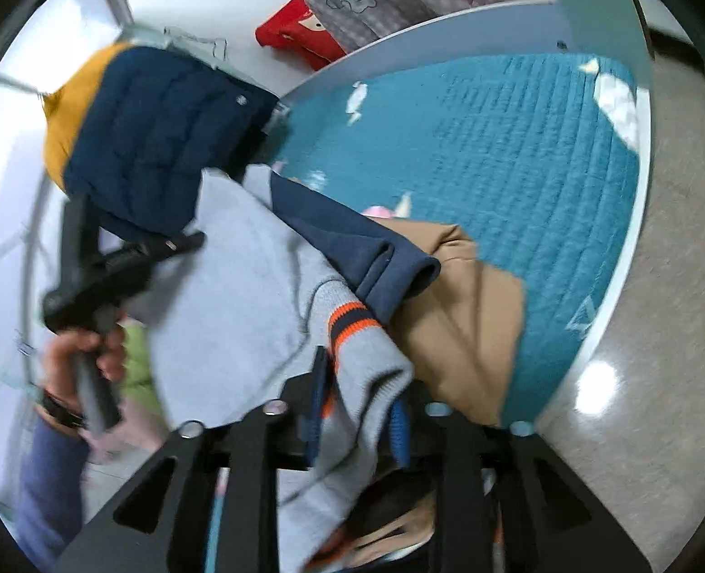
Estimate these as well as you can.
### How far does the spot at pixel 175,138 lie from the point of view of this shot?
I'd estimate 59.4 cm.

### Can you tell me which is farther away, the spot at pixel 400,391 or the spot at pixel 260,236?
It's the spot at pixel 260,236.

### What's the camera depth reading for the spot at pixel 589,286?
The depth is 14.4 cm.

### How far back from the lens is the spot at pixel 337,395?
Estimated at 10.1 cm.

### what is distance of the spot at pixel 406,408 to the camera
The camera is 8.0 cm from the spot at pixel 406,408.

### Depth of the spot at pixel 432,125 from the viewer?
Close to 30.5 cm.

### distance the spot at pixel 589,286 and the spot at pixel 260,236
Looks like 22.5 cm.

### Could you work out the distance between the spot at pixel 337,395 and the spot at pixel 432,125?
About 33.7 cm apart.

